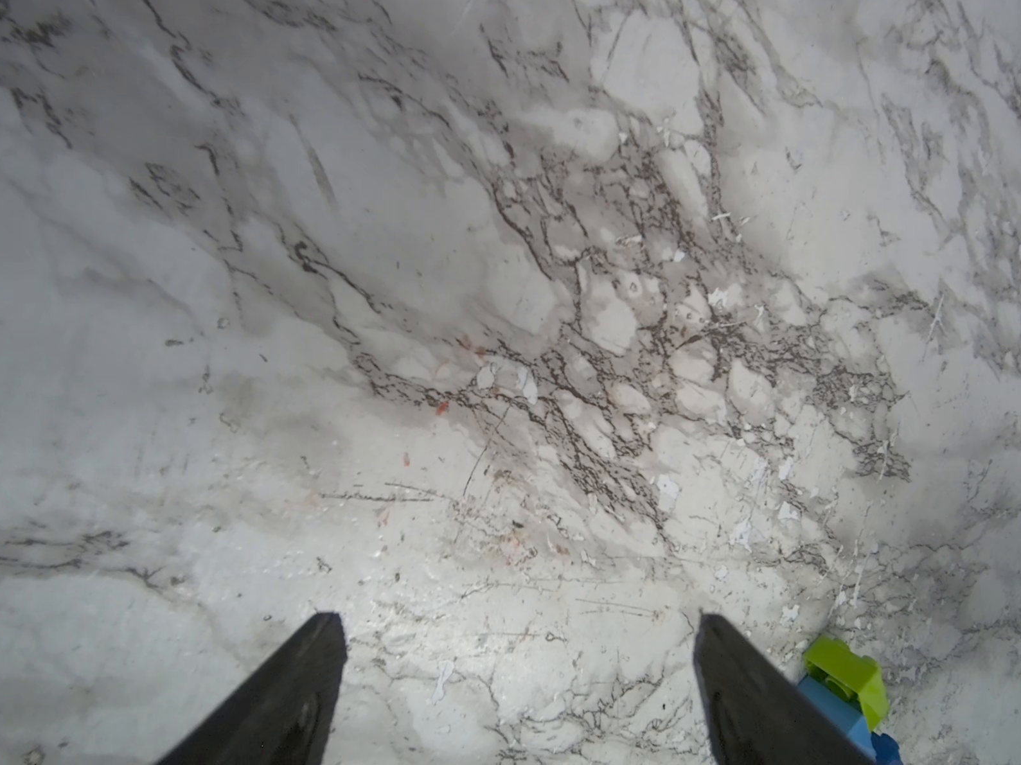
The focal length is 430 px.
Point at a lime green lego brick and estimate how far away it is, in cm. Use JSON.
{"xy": [847, 672], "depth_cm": 24.6}
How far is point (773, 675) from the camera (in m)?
0.07
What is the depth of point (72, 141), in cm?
11.4
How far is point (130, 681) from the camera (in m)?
0.13
